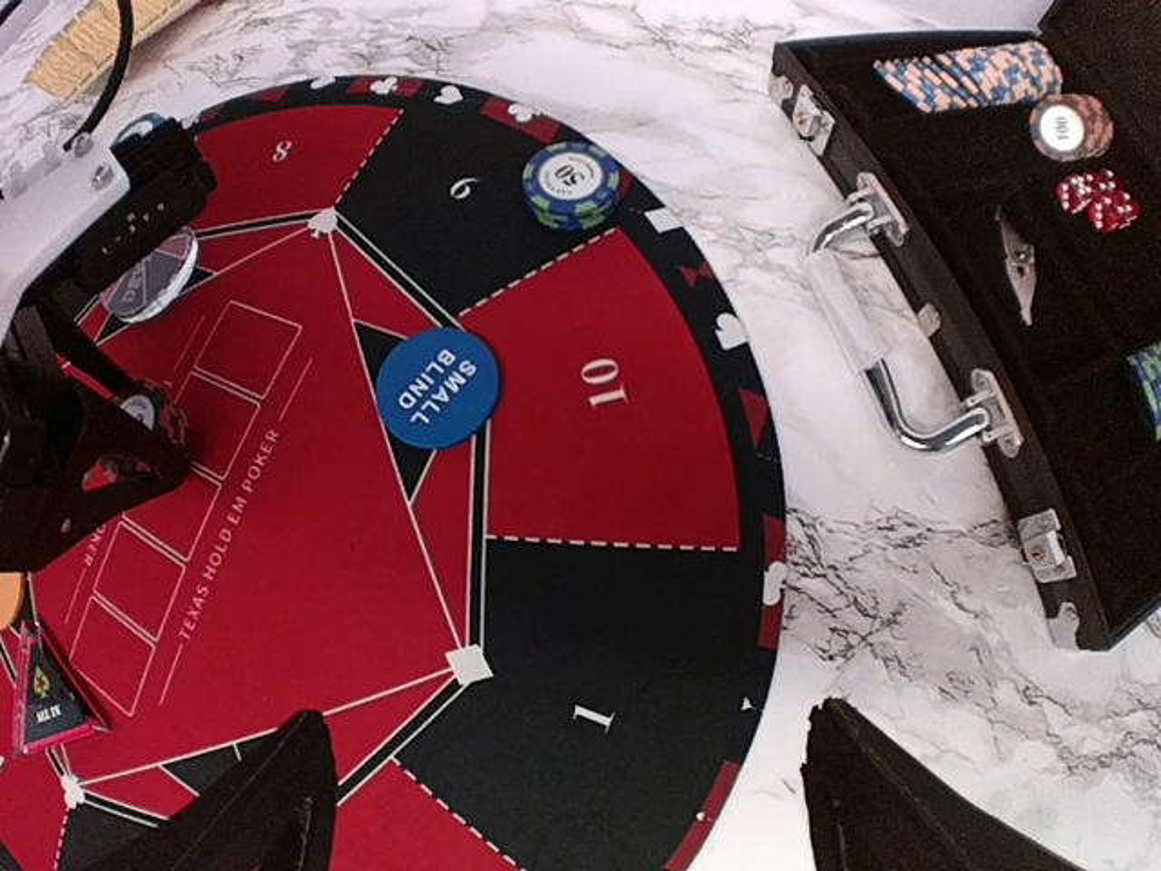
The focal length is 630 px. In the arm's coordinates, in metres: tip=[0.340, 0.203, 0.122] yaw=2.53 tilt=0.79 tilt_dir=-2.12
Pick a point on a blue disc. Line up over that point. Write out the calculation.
Blue disc: pixel (438, 385)
Spot straight below the gripper: (588, 693)
Error right in the image ≈ -0.054 m
Error up in the image ≈ 0.111 m
Image right, in the arm's axes = (cos(yaw), sin(yaw)) = (cos(2.53), sin(2.53)) = (-0.819, 0.574)
Image up, in the arm's axes = (-sin(yaw), cos(yaw)) = (-0.574, -0.819)
Move = error right × image right + error up × image up = -0.054 × (-0.819, 0.574) + 0.111 × (-0.574, -0.819) = (-0.019, -0.122) m
Goal = tip + move = (0.340, 0.203) + (-0.019, -0.122) = (0.321, 0.081) m
Distance to move = √((-0.019)² + (-0.122)²) = 0.123 m
Lined up to begin with (within 0.02 m)? 0.123 ≥ 0.02, so no
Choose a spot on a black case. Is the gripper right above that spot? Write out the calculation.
Black case: pixel (1082, 481)
Spot straight below the gripper: (588, 693)
Error right in the image ≈ 0.182 m
Error up in the image ≈ 0.057 m
Image right, in the arm's axes = (cos(yaw), sin(yaw)) = (cos(2.53), sin(2.53)) = (-0.819, 0.574)
Image up, in the arm's axes = (-sin(yaw), cos(yaw)) = (-0.574, -0.819)
Move = error right × image right + error up × image up = 0.182 × (-0.819, 0.574) + 0.057 × (-0.574, -0.819) = (-0.182, 0.058) m
Goal = tip + move = (0.340, 0.203) + (-0.182, 0.058) = (0.158, 0.261) m
Distance to move = √((-0.182)² + 0.058²) = 0.191 m
Lined up (within 0.02 m)? 0.191 ≥ 0.02, so no
